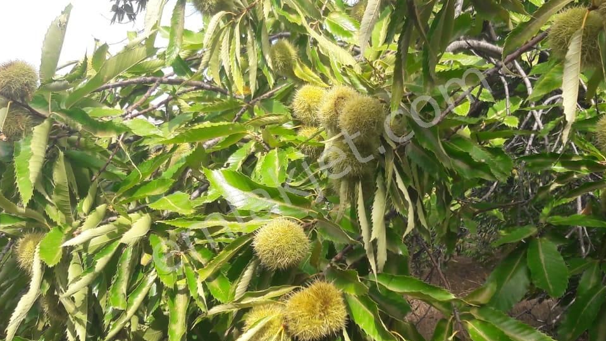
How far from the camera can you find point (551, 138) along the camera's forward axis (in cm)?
252

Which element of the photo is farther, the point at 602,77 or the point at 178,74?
the point at 178,74

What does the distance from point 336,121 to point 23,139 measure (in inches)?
37.0

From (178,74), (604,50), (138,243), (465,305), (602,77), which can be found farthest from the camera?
(178,74)

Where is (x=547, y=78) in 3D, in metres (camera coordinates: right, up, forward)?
(0.54, 0.20, 1.20)

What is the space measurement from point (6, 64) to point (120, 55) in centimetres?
39

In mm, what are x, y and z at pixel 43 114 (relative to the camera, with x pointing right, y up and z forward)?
(-812, 174, 1779)

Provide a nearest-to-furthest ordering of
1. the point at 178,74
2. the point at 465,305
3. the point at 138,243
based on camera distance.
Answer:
1. the point at 465,305
2. the point at 138,243
3. the point at 178,74

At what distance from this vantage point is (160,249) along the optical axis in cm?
166

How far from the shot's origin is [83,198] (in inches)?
76.6

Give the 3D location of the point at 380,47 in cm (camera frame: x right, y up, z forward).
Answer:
(26, 40, 181)

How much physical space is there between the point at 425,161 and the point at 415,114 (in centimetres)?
11

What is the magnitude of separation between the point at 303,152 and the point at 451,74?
1.56 feet

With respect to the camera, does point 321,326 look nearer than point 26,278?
Yes

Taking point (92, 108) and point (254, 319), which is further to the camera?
point (92, 108)

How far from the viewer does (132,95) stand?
288cm

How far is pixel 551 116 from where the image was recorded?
2542 millimetres

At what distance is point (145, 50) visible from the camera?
5.91ft

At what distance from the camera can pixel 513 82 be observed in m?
2.72

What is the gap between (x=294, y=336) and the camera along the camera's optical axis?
3.76 feet

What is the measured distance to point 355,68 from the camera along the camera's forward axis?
1.60 metres

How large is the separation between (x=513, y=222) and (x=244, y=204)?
1875mm

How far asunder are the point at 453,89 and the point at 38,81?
130cm
